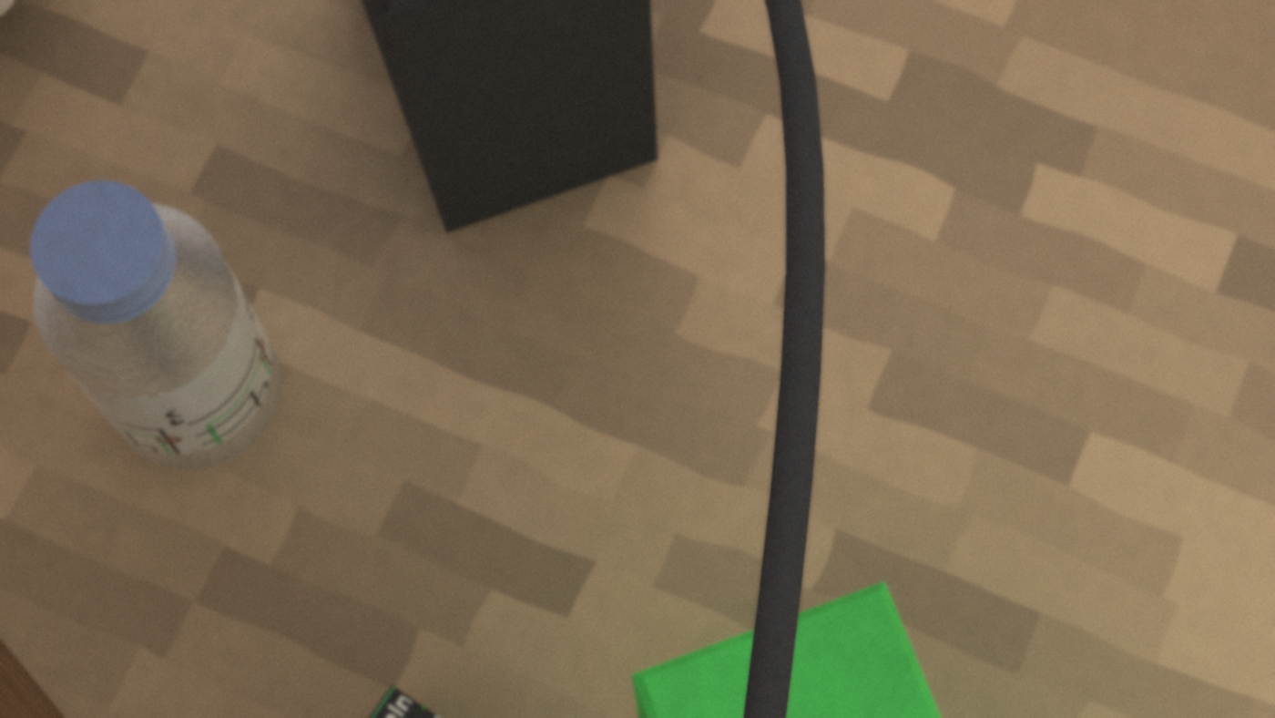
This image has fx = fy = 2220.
Is the spot at pixel x=128, y=196 farther from the camera than the spot at pixel x=574, y=147, or is it the other way around? Reply in plain English.
Answer:
It would be the spot at pixel x=574, y=147.
What depth would a depth sensor at the camera report for the spot at pixel x=163, y=4? Reply in plain English.
Answer:
Its depth is about 63.6cm.
depth of the spot at pixel x=498, y=187
Reply in plain English.
Answer:
It's about 59.3cm away.
How far is the spot at pixel x=491, y=48 from me, looking through this camera? Reply in plain English.
Answer:
Close to 52.1cm.
